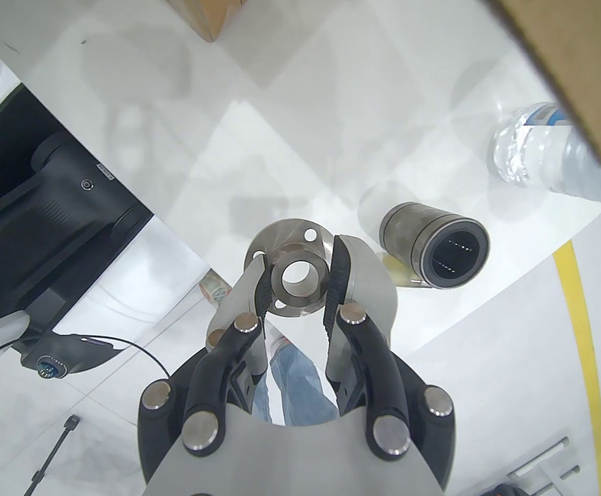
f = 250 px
The nearer to the camera, of the spot at pixel column 92, row 184 and the round steel flange located at column 287, row 233, is the round steel flange located at column 287, row 233.
The estimated depth of the spot at pixel column 36, row 428 from the camera is 95.4 centimeters.
Depth comparison of the spot at pixel column 409, row 251 and the spot at pixel column 473, row 349: the farther is the spot at pixel column 473, row 349.
